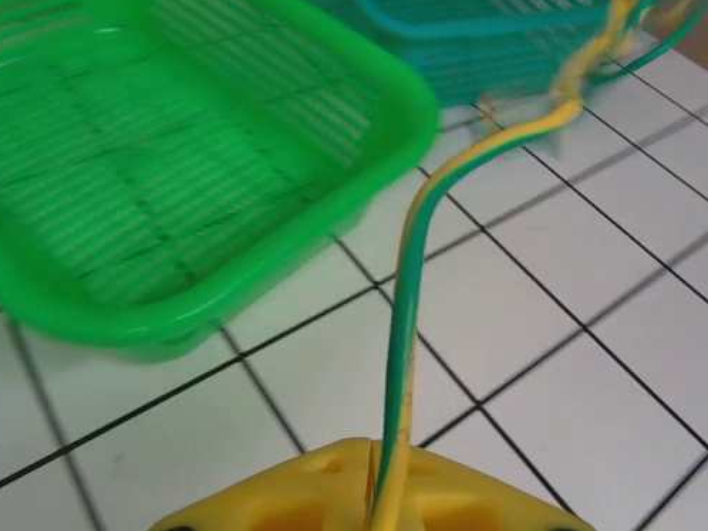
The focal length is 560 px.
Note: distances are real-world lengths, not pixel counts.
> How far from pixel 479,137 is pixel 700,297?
The distance is about 21.2 centimeters.
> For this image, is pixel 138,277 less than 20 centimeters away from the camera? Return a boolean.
false
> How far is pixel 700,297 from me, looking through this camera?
40.1 centimeters, roughly.
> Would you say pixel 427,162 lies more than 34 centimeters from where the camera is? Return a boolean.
true
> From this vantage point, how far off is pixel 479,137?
It's 48.1 centimeters away.
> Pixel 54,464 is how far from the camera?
28.0 centimeters, roughly.
